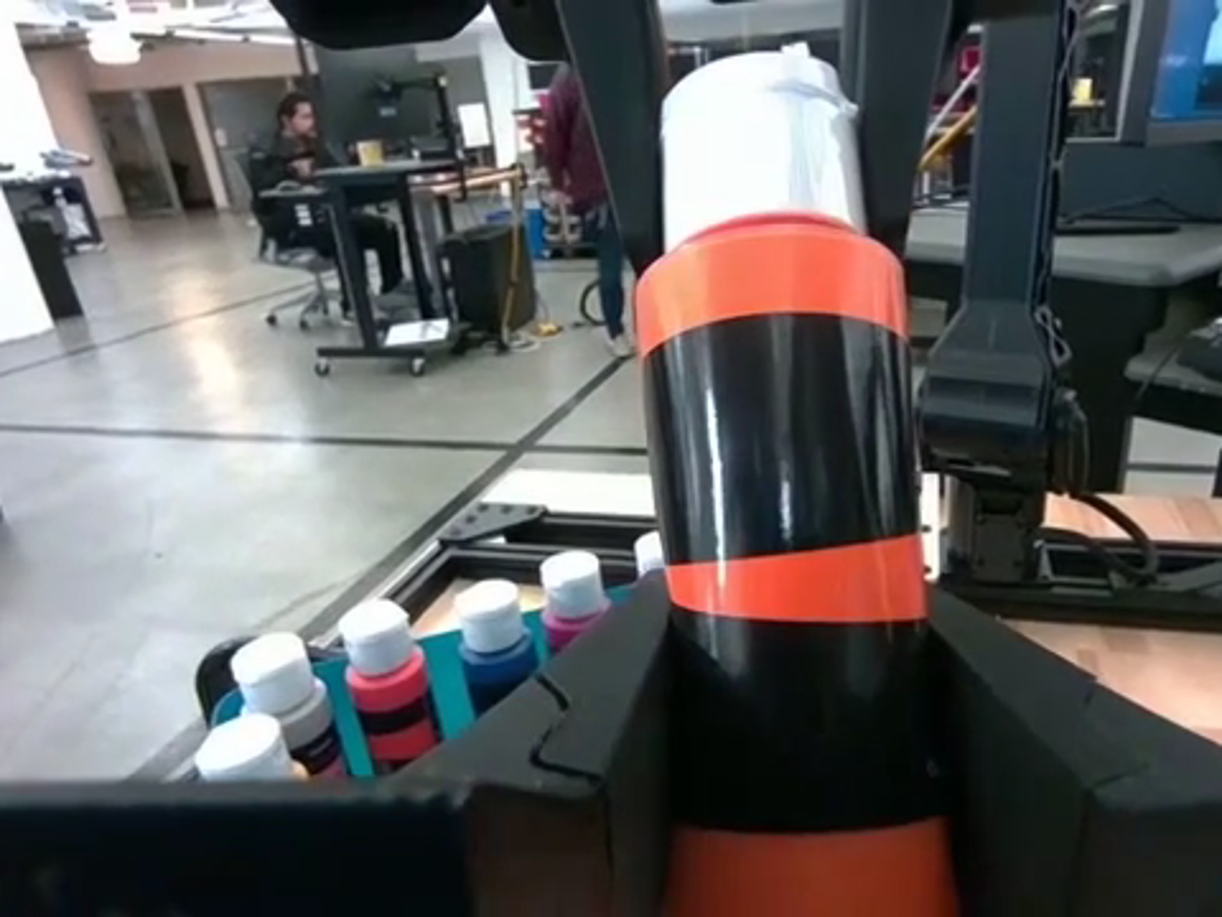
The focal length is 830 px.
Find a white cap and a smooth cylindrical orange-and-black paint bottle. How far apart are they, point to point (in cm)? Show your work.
White cap: pixel (490, 602), depth ~ 36.2 cm
Smooth cylindrical orange-and-black paint bottle: pixel (772, 301), depth ~ 8.7 cm
Gap across the image ~ 13.0 cm
Depth gap = 36.2 - 8.7 = 27.5 cm
Distance = sqrt(gap across the image**2 + depth gap**2) = sqrt(13.0**2 + 27.5**2) = 30.4 cm
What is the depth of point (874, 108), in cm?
10.2
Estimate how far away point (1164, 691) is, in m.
0.426
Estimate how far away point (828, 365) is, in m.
0.087
